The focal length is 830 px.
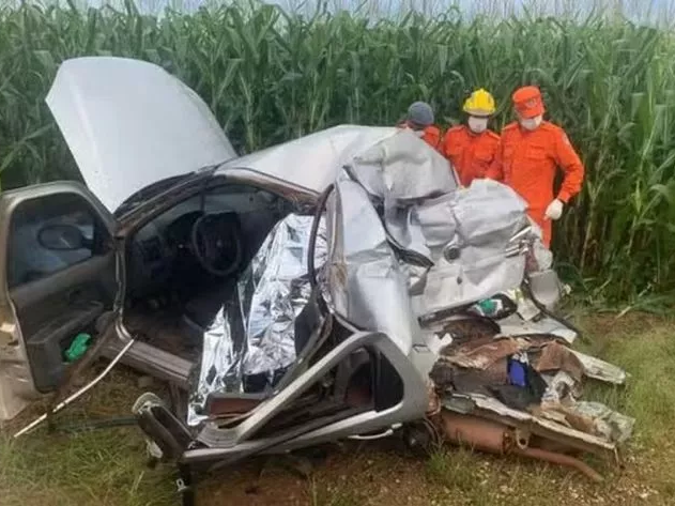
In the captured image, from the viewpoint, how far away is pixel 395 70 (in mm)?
5193

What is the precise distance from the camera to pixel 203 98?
5106 mm

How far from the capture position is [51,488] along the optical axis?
2.93 meters

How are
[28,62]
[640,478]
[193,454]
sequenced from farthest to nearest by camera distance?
1. [28,62]
2. [640,478]
3. [193,454]

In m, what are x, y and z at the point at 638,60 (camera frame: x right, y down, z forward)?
(1.78, -1.14, 4.92)

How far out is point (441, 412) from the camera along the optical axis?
10.4 ft

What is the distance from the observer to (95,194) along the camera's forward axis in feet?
11.6

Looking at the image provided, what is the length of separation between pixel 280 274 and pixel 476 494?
1.11 metres

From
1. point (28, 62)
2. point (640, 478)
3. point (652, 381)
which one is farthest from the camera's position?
point (28, 62)

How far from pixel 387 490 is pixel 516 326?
97 centimetres

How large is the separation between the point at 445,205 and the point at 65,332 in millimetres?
1714

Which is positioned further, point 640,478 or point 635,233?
point 635,233

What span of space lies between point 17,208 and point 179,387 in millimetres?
1084

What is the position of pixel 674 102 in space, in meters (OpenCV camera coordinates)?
(1.96, -0.88, 4.84)

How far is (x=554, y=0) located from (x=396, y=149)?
7.38 ft

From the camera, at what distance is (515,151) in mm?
4452

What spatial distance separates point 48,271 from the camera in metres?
2.87

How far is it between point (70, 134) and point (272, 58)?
1819 mm

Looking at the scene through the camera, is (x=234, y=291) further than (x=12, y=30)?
No

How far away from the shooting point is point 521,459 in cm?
323

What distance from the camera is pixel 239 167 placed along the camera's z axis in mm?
3588

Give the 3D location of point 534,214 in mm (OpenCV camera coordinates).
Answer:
(1068, -209, 4517)

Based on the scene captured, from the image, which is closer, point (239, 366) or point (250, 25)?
point (239, 366)
